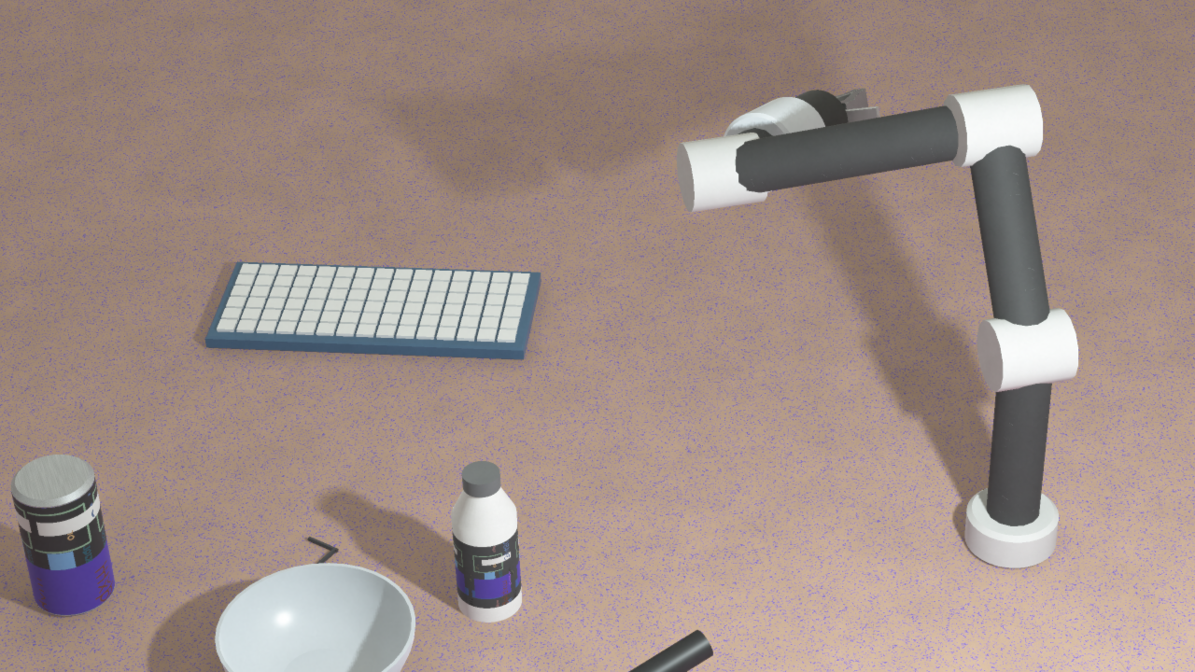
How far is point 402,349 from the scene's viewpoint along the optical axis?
225.2 centimetres

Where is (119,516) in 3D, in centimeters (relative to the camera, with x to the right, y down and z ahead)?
(-40.9, 15.5, 207.6)

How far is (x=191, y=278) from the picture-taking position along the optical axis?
93.48 inches

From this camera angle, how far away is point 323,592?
1.940m

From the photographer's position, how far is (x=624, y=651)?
191.9cm

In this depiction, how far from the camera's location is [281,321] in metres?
2.279

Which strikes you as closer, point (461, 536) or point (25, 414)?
point (461, 536)

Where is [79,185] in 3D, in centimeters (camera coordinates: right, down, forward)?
(-54.0, -15.7, 252.5)

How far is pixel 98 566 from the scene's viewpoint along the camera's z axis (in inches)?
77.05

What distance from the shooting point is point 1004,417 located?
1921 mm

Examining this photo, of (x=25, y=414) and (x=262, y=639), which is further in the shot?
(x=25, y=414)

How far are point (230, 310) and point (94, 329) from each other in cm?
13.2

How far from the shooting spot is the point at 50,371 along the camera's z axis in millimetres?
2253

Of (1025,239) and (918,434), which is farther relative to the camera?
(918,434)

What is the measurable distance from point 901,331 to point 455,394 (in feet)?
1.385

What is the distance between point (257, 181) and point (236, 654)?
0.755 metres

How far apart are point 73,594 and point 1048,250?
3.291 feet

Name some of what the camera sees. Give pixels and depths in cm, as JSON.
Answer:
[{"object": "can", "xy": [63, 535], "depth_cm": 191.9}]
